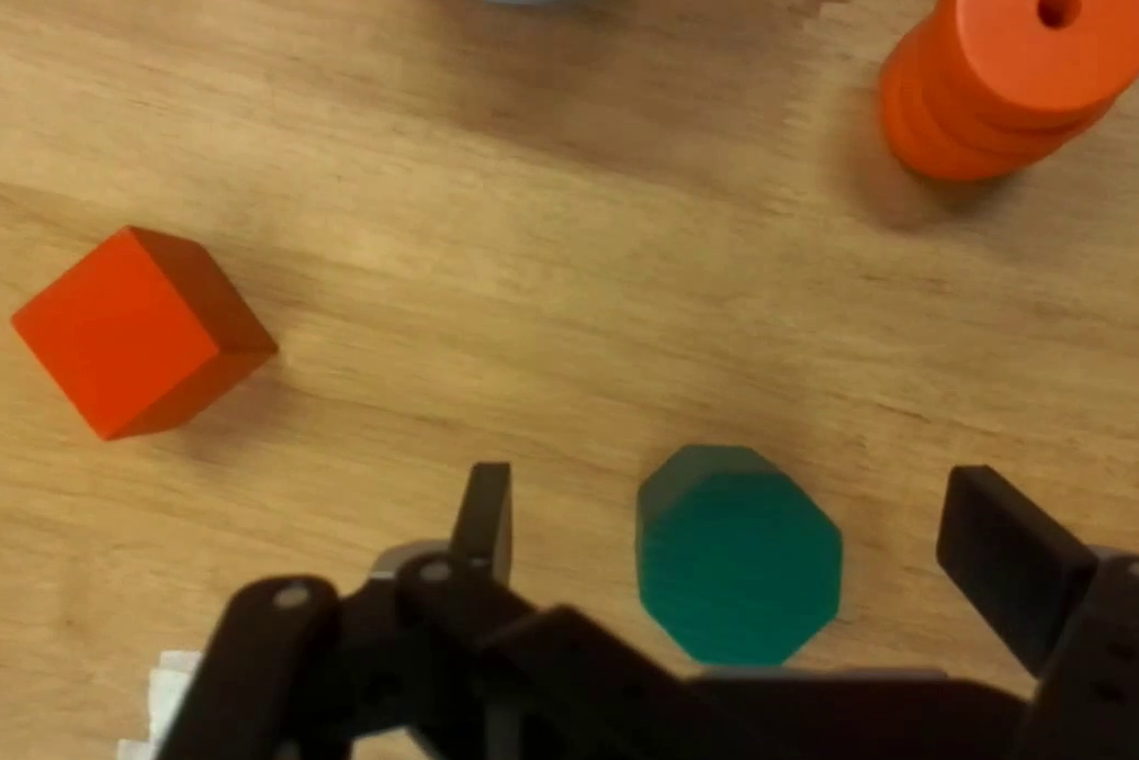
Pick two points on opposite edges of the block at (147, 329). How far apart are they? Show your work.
True size ≈ 4.1 cm
Opposite edges: (65, 394), (222, 272)
Size in pixels = √((222 - 65)² + (394 - 272)²) = 199 px
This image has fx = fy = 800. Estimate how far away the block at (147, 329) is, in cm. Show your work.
Distance from the camera = focal length · true size / size in pixels = 800 · 4.1 / 199 = 16.5 cm
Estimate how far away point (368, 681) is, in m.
0.11
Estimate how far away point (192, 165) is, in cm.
18.8
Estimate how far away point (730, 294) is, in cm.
18.5
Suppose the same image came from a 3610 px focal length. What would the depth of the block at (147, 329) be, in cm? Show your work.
Distance from the camera = focal length · true size / size in pixels = 3610 · 4.1 / 199 = 74.4 cm
